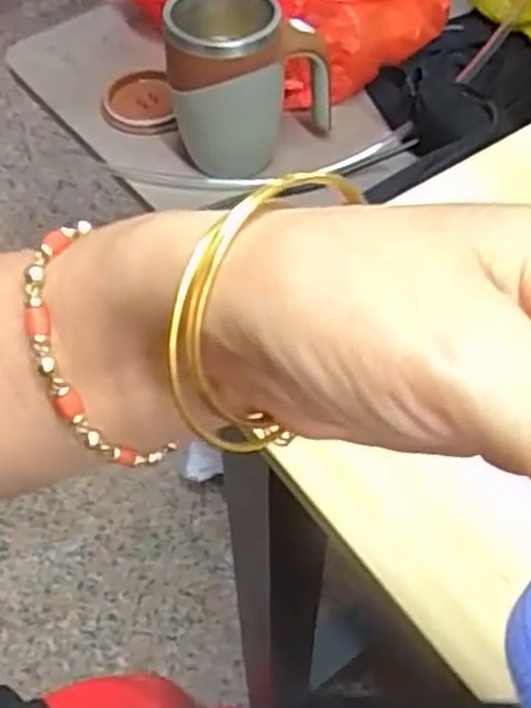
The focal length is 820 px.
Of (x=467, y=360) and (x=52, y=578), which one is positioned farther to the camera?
(x=52, y=578)

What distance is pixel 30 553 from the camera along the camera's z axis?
1076 mm

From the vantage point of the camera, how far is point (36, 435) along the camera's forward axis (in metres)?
0.246

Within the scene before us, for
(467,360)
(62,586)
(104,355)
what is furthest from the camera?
(62,586)

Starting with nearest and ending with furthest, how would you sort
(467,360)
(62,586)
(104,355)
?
(467,360) < (104,355) < (62,586)

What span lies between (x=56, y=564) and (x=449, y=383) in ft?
3.322

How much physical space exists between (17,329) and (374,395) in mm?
120

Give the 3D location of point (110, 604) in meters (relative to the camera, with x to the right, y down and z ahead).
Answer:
(-0.195, 0.316, 1.030)

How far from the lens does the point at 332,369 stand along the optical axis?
15.0 cm

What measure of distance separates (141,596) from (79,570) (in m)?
0.091

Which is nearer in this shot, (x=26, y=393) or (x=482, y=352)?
(x=482, y=352)

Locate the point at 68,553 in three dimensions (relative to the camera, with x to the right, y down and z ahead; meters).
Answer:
(-0.257, 0.263, 1.077)

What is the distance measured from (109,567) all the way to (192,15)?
69.2cm

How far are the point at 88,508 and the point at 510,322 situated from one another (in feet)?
3.398

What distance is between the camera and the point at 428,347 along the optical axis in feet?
0.453

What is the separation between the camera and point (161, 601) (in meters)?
1.030

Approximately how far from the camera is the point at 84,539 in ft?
3.576

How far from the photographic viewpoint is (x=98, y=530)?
3.601 ft

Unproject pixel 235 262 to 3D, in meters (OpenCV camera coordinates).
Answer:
(-0.006, -0.018, 0.167)

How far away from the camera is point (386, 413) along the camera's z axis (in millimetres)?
147

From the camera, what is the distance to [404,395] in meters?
0.143

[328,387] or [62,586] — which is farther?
[62,586]
